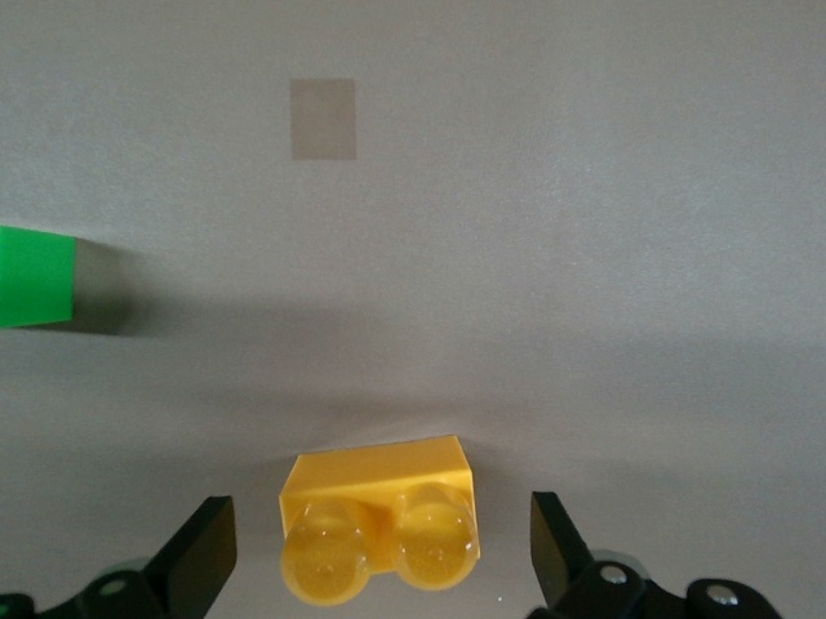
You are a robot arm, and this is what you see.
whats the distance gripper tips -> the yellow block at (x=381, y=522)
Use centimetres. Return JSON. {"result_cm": 0.7}
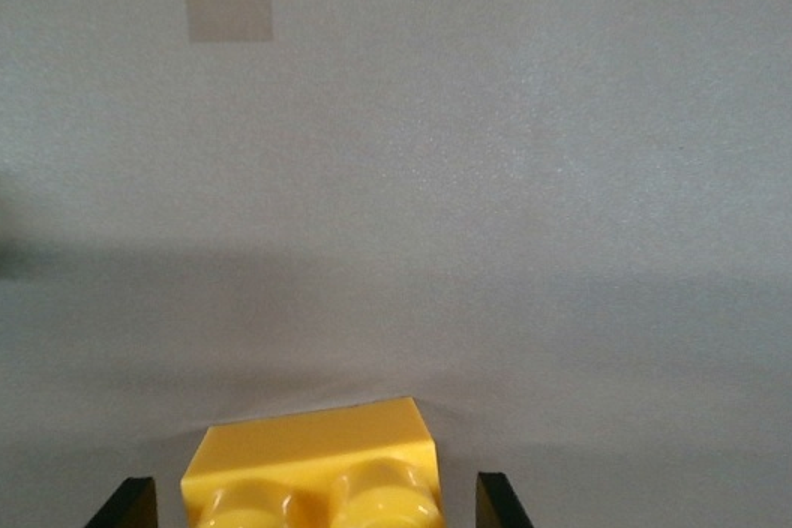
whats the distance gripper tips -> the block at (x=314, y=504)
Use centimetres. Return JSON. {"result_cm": 2.5}
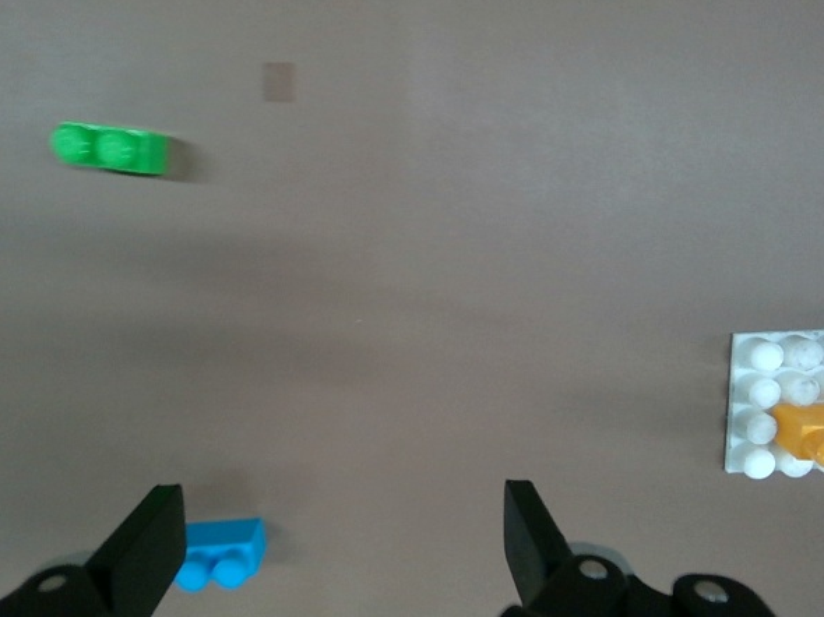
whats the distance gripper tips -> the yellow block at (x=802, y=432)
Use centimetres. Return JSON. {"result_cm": 43.6}
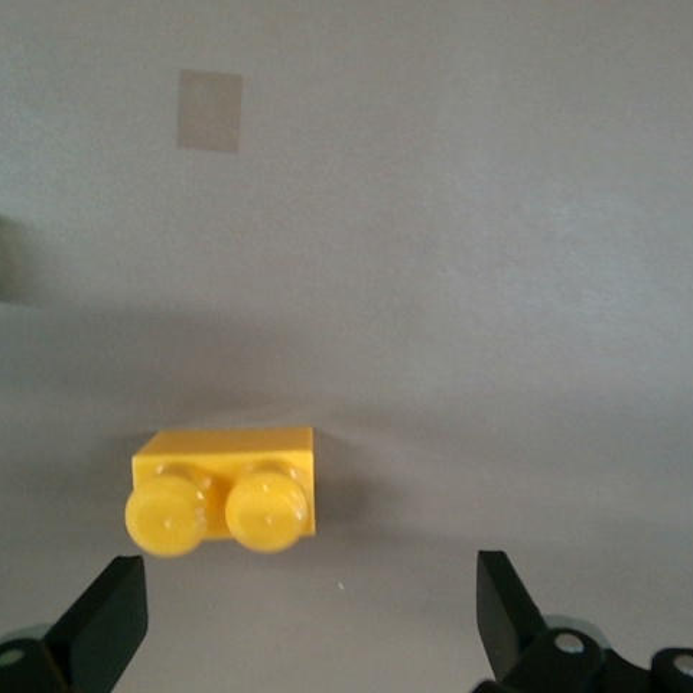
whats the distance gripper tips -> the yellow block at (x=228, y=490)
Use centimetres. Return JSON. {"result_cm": 4.5}
